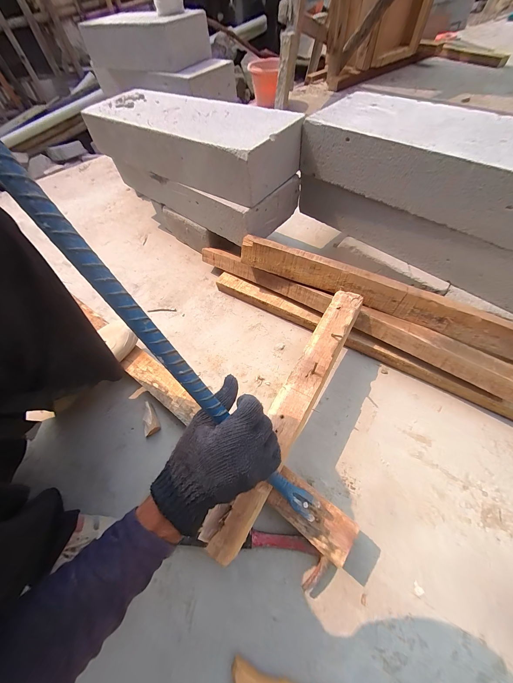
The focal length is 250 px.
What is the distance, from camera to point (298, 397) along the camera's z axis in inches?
15.19

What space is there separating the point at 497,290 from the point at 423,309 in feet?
0.437

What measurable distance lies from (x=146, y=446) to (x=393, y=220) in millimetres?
680

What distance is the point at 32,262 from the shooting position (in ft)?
0.879

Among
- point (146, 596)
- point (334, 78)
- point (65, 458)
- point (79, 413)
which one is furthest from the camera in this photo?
point (334, 78)

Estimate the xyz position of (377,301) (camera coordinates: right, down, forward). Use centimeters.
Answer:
(24.7, -8.2, 50.2)

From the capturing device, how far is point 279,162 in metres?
0.530

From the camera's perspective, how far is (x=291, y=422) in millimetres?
368

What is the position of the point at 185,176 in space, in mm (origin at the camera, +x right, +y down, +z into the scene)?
(-173, -403, 599)

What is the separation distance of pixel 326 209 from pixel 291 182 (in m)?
0.109

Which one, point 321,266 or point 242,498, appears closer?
point 242,498

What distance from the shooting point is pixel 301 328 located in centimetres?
59.6

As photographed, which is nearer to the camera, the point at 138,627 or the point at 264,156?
the point at 138,627

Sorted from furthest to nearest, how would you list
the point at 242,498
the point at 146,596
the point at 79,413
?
the point at 79,413 → the point at 146,596 → the point at 242,498

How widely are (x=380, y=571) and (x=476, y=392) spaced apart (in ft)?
1.119

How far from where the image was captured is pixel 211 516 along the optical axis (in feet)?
1.089

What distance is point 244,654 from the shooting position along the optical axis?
316 mm

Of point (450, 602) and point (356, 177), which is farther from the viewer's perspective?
point (356, 177)

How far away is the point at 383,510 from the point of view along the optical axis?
39.4 cm

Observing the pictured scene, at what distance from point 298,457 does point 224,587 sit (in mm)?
211

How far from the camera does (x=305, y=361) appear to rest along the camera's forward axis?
0.416 m

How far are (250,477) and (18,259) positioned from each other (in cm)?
32.5

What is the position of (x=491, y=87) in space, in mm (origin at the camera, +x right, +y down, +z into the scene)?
(1642, -1773, 1711)
